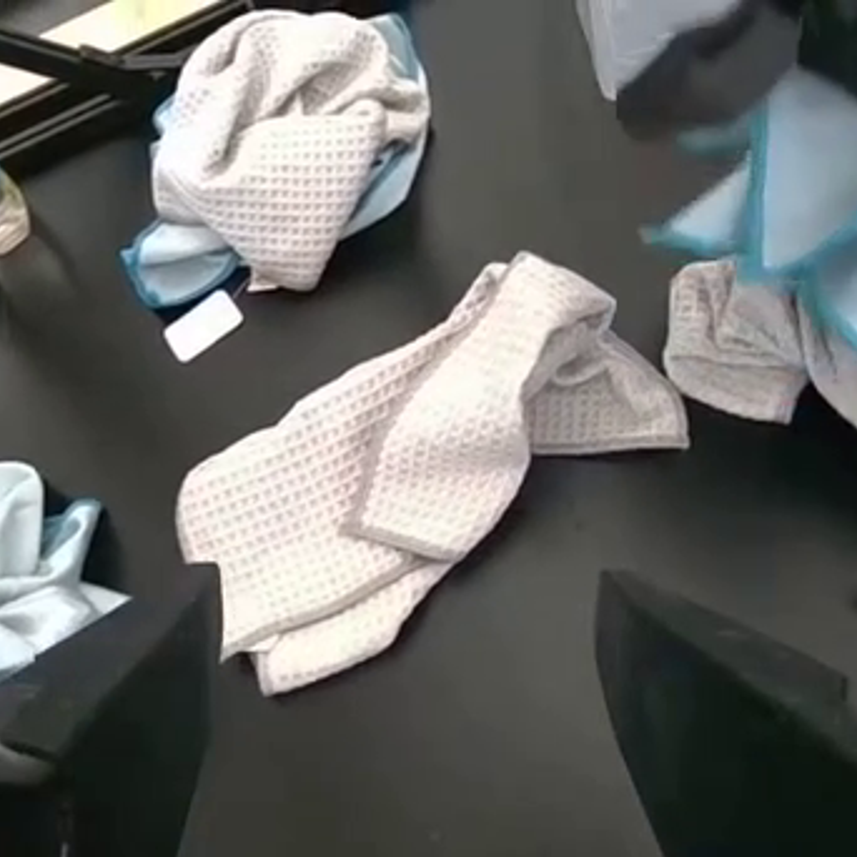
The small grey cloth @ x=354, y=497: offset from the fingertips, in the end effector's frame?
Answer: left 0.2 centimeters, down 11.5 centimeters, forward 29.7 centimeters
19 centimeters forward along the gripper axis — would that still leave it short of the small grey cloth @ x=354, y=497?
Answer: yes
